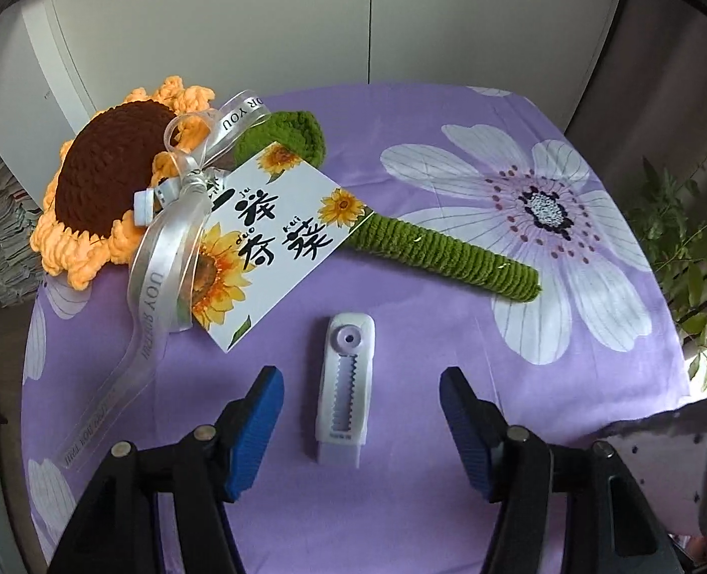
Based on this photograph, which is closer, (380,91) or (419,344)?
(419,344)

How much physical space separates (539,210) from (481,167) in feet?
0.199

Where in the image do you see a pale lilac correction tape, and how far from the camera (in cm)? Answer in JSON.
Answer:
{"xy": [344, 388], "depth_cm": 14.2}

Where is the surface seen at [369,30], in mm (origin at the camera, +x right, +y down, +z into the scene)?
(21, -434, 386)

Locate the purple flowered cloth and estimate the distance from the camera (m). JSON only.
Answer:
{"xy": [415, 519], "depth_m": 0.121}

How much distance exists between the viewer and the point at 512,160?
239 mm

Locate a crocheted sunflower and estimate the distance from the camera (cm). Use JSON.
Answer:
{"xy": [113, 181], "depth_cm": 15.7}

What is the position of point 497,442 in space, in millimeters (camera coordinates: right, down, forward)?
(38, 42, 69)

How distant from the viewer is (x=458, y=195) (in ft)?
0.706

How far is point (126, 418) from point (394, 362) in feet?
0.562

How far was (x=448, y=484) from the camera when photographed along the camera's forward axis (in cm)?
12.8

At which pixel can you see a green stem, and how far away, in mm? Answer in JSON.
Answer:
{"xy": [444, 257], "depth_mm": 167}

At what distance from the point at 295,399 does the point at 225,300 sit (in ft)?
0.207

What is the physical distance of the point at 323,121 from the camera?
0.263 m

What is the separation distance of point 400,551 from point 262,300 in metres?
0.149

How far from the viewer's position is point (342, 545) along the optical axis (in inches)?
4.50

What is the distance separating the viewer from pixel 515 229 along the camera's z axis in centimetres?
20.3

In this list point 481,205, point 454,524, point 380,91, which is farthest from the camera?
point 380,91

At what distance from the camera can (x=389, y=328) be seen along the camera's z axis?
16.9 cm

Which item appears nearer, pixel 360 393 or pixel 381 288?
pixel 360 393

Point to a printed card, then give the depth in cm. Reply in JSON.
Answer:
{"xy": [269, 247], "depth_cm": 16.2}

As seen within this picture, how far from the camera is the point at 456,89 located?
30.2 centimetres
